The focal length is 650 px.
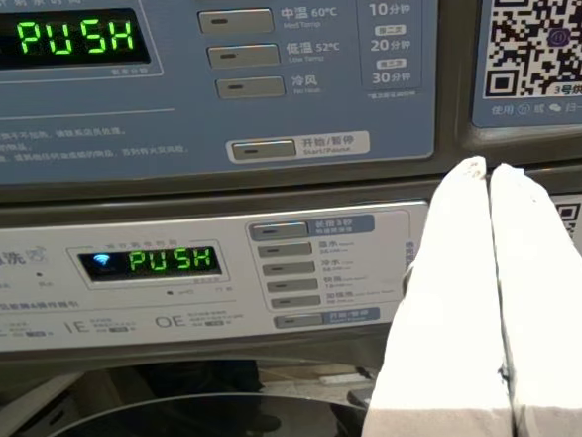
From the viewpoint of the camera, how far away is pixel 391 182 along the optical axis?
0.323 metres

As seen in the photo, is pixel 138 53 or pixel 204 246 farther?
pixel 204 246

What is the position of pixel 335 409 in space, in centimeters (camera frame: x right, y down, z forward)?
(3.6, 15.4, 52.9)

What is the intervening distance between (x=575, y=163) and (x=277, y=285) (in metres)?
0.177

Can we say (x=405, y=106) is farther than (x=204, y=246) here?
No

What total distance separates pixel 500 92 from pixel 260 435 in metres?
0.392

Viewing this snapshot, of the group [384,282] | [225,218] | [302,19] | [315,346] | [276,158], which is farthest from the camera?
[315,346]

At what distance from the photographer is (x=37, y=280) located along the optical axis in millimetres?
384

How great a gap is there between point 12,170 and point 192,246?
0.089 m

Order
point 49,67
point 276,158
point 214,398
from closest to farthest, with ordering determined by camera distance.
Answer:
point 49,67
point 276,158
point 214,398

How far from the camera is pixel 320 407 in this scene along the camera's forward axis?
1.737ft

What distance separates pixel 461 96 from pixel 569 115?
0.056 m

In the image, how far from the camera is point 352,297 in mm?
386

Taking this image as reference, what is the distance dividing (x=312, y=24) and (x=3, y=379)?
0.336m

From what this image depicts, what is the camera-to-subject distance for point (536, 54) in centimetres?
27.0

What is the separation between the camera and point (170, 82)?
283 mm

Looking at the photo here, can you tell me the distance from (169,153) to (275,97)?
0.058 metres

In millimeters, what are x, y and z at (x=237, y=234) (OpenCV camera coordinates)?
(-26, 8, 349)

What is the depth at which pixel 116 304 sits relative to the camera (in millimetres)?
396

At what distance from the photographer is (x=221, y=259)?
363mm

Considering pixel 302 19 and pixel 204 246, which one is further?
pixel 204 246

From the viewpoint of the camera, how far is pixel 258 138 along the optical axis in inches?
11.85

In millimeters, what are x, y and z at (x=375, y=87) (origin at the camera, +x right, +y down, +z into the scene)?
(36, -56, 278)
